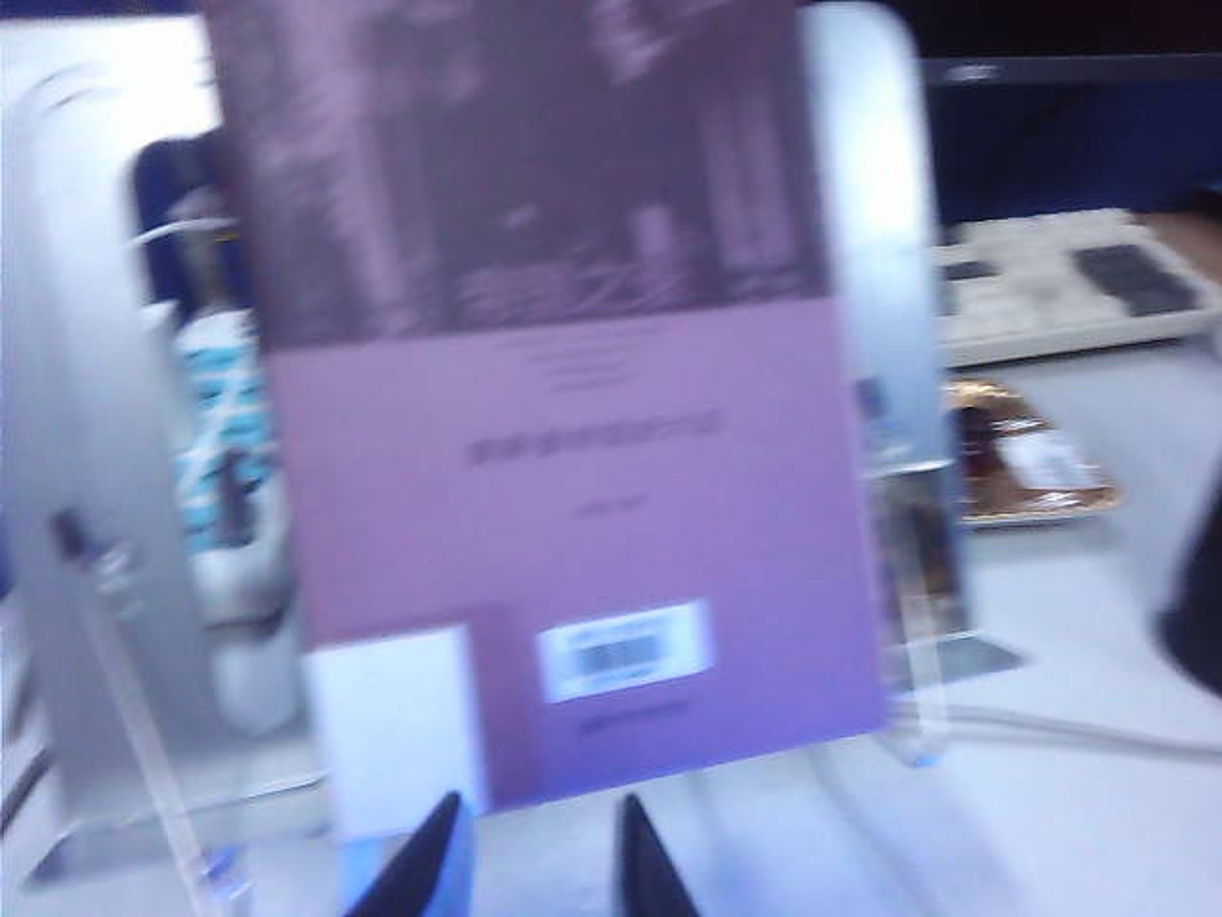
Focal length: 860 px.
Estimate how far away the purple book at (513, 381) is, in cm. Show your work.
True span ≈ 13.5 cm
Edge pixels: (279, 414), (836, 337)
Span in pixels = √((836 − 279)² + (414 − 337)²) = 562 px
Distance from the camera = focal length × true span ÷ span in pixels = 860 × 13.5 ÷ 562 = 20.7 cm
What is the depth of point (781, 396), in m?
0.219
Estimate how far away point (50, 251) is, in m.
0.212
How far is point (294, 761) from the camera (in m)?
0.237
